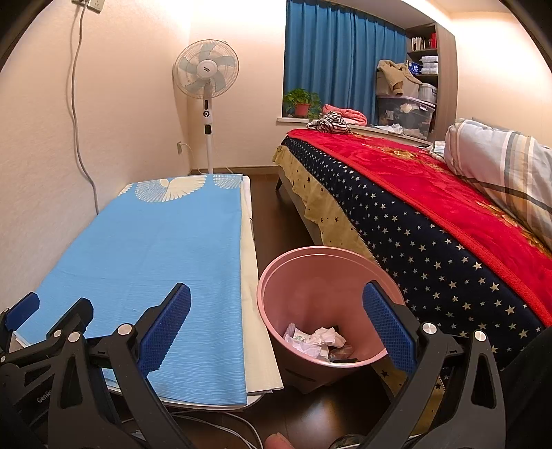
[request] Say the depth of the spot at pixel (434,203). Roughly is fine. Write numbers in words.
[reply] Thirty centimetres.
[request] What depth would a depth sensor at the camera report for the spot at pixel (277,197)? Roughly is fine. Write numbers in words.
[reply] One hundred forty-nine centimetres.
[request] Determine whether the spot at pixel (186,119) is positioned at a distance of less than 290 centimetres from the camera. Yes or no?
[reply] Yes.
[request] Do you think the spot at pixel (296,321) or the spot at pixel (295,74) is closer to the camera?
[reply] The spot at pixel (296,321).
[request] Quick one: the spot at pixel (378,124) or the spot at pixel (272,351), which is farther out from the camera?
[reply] The spot at pixel (378,124).
